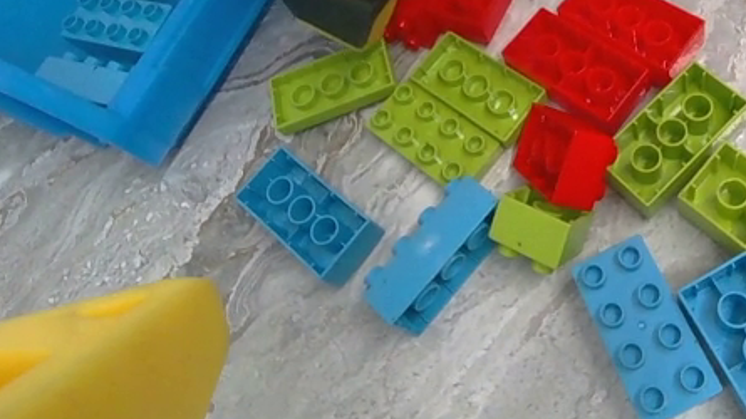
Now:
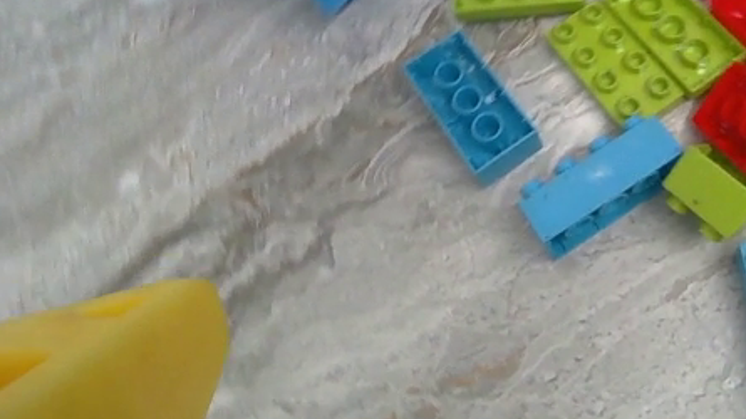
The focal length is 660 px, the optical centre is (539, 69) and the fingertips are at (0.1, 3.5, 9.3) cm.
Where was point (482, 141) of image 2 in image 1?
[322, 245]
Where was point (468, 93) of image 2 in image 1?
[301, 203]
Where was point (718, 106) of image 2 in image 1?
[529, 148]
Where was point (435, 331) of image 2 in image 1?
out of view
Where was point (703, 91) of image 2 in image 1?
[516, 137]
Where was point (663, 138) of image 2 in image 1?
[479, 194]
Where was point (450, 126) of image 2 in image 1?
[290, 240]
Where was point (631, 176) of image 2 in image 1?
[457, 238]
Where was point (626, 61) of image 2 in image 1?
[441, 129]
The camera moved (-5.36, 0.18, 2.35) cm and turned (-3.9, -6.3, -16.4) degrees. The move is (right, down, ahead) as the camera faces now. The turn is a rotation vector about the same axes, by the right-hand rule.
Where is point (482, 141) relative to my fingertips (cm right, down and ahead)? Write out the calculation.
In image 1: (322, 245)
Lens distortion: small
Corrected for the turn = (322, 245) rotated by (3.9, 6.3, 16.4) degrees = (369, 138)
Parallax in x = 369 - 482 = -113 px
Pixels from centre = 369 - 539 = -170 px
Depth = (focal length · move right - pixels from centre · move ahead) / parallax = (660 · (-5.36) - (-170) · 2.35) / (-113) = (-3537.6 - (-399.5)) / (-113) = -3138.1 / (-113) = 27.8 cm
Right of the camera = (x - centre x) · depth / focal length = (482 - 539) · 27.8 / 660 = -2.4 cm
Down from the camera = (y - centre y) · depth / focal length = (141 - 69) · 27.8 / 660 = 3.0 cm
Offset = (right, down, depth) - fingertips = (-2.4, 3.0, 27.8) - (0.1, 3.5, 9.3) = (-2.5, -0.5, 18.5) cm
If I closed now, would that point be between the fingertips? no
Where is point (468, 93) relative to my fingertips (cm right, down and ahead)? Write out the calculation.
In image 1: (301, 203)
Lens distortion: small
Corrected for the turn = (301, 203) rotated by (3.9, 6.3, 16.4) degrees = (360, 94)
Parallax in x = 360 - 468 = -108 px
Pixels from centre = 360 - 539 = -179 px
Depth = (focal length · move right - pixels from centre · move ahead) / parallax = (660 · (-5.36) - (-179) · 2.35) / (-108) = (-3537.6 - (-420.65)) / (-108) = -3116.95 / (-108) = 28.9 cm
Right of the camera = (x - centre x) · depth / focal length = (468 - 539) · 28.9 / 660 = -3.1 cm
Down from the camera = (y - centre y) · depth / focal length = (93 - 69) · 28.9 / 660 = 1.1 cm
Offset = (right, down, depth) - fingertips = (-3.1, 1.1, 28.9) - (0.1, 3.5, 9.3) = (-3.2, -2.4, 19.6) cm
If I closed now, would that point be between the fingertips? no
